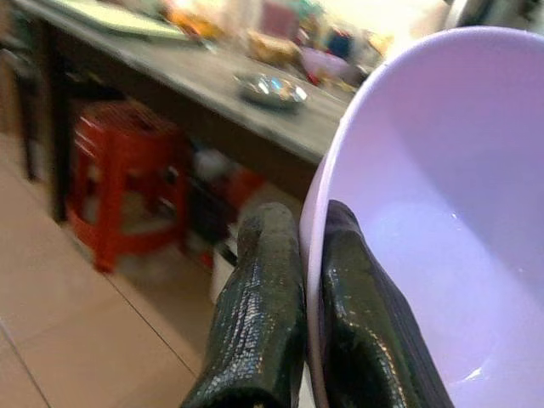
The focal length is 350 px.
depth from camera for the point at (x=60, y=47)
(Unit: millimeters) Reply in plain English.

The estimated depth of the point at (x=60, y=47) from the camera is 844 mm.

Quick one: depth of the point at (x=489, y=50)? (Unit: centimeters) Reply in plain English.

The distance between the lens and the point at (x=489, y=50) is 9.8 cm.

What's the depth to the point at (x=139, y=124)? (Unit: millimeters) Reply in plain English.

The estimated depth of the point at (x=139, y=124) from the camera is 941 mm.

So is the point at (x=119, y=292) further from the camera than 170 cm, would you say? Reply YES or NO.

NO

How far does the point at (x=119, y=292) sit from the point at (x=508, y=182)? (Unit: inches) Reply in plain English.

Measured point to point, the point at (x=508, y=182) and the point at (x=119, y=292) are 42.7 in apart.

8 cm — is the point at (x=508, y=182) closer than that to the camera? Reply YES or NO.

NO

